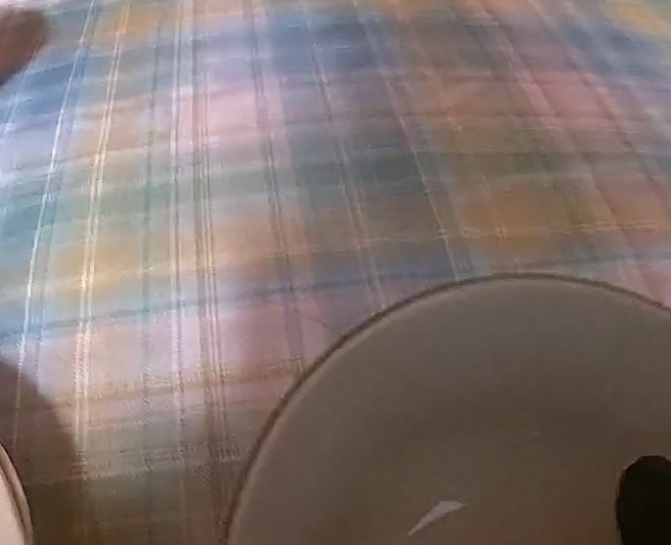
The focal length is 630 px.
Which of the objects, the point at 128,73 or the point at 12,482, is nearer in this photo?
the point at 12,482

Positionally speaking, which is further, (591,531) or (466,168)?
(466,168)

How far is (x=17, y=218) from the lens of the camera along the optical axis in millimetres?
250

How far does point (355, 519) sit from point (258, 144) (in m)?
0.201

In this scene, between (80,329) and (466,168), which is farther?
(466,168)

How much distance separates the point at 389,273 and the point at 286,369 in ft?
0.179

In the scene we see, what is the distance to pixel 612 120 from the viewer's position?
30.1cm

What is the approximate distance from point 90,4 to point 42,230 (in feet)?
0.686

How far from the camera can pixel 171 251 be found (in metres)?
0.238

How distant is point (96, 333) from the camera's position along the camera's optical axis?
0.704ft

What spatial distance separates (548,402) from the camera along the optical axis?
0.121 metres

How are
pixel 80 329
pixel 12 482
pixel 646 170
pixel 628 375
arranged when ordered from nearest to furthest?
pixel 628 375 < pixel 12 482 < pixel 80 329 < pixel 646 170

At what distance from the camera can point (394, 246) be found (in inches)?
9.48

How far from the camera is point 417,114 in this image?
0.959 ft

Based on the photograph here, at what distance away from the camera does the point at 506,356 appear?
0.118 meters

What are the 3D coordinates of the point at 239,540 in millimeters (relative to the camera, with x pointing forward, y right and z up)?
(85, -14, -39)

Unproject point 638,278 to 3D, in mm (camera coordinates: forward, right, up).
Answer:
(237, 123, 2)

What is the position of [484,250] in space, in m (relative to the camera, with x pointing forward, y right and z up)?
(0.242, 0.058, 0.010)

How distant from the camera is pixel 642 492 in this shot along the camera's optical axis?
0.320ft

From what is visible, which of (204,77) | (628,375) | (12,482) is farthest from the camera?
(204,77)

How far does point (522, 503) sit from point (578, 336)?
0.037m

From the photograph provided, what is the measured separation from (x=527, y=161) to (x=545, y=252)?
2.12 inches

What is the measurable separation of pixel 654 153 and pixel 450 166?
0.370ft
